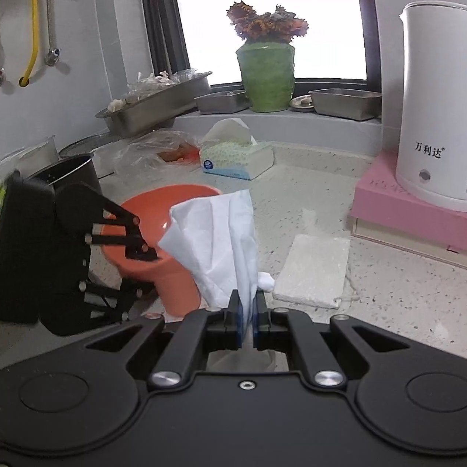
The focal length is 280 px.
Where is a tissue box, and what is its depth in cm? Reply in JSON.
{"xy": [229, 159], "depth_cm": 51.2}
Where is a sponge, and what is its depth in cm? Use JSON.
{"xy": [313, 274], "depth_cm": 27.8}
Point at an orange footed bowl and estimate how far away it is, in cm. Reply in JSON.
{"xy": [173, 282], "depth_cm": 23.6}
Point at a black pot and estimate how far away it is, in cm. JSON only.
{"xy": [77, 169], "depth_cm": 39.4}
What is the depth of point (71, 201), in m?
0.181
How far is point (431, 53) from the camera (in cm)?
18.3
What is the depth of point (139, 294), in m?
0.238
